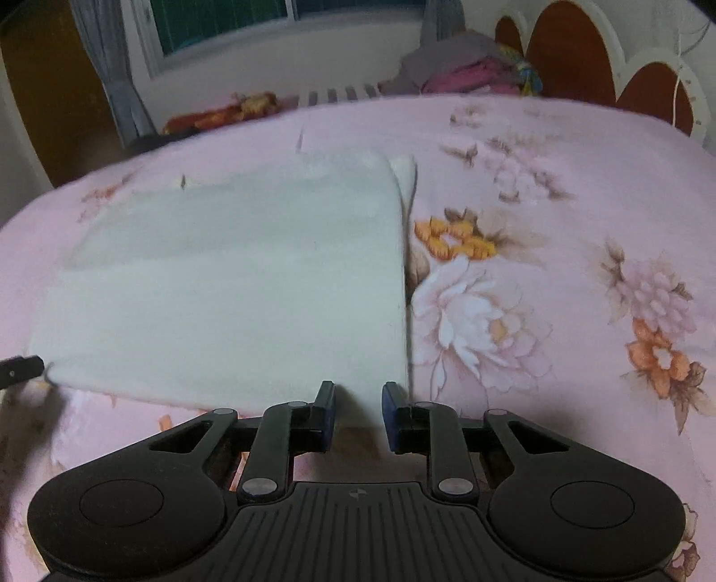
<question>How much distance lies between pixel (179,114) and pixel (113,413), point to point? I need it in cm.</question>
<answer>211.6cm.</answer>
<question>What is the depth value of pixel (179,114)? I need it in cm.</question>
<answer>159.9cm.</answer>
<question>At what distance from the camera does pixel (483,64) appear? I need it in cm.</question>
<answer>103.0cm.</answer>
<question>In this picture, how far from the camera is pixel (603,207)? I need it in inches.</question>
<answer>10.3in.</answer>
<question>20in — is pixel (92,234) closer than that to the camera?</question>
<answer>Yes.</answer>
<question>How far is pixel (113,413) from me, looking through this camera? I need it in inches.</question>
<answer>6.8in.</answer>
